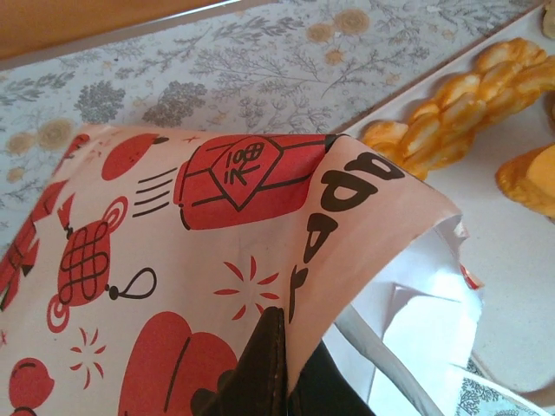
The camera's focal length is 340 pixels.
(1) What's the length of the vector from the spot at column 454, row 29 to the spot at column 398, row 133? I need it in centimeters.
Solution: 16.5 cm
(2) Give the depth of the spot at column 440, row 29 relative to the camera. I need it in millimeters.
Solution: 371 mm
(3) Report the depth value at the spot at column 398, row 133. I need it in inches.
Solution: 12.2 in
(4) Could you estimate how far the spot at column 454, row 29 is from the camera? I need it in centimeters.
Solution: 37.0 cm
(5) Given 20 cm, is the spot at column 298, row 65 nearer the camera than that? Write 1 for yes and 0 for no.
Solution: 0
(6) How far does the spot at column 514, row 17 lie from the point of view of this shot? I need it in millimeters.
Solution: 368 mm
